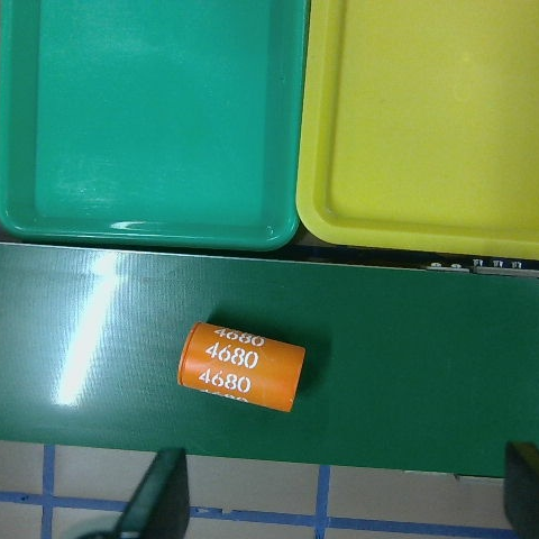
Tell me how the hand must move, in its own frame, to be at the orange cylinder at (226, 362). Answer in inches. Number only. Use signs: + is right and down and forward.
[-2.6, 1.1, 7.9]
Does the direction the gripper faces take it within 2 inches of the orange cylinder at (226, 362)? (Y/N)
N
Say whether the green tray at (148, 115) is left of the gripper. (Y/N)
Y
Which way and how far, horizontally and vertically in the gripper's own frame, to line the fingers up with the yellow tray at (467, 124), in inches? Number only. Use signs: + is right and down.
[4.9, -5.9]
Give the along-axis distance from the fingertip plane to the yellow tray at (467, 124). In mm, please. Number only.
301
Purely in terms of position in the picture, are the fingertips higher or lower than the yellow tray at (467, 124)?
lower
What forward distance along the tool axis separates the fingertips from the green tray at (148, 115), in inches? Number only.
12.1
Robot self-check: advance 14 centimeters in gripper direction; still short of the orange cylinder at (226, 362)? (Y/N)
Y
